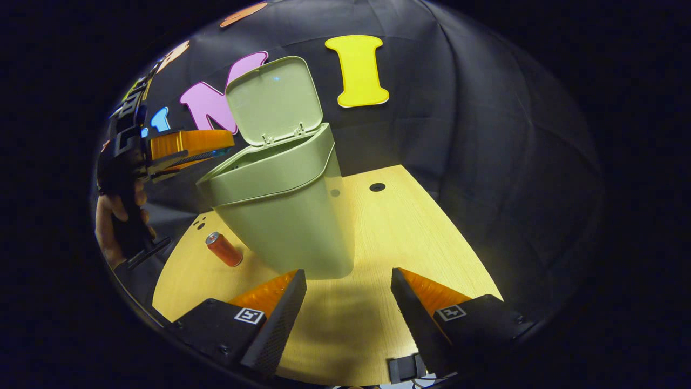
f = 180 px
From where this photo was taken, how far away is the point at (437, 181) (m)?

0.707 meters.

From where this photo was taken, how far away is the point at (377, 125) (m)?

0.520 meters.

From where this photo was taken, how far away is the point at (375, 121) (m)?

0.508 meters.

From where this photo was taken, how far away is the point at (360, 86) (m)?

0.408 meters.

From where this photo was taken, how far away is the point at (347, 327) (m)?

0.222 meters.

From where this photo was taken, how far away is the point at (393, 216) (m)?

0.448 meters.

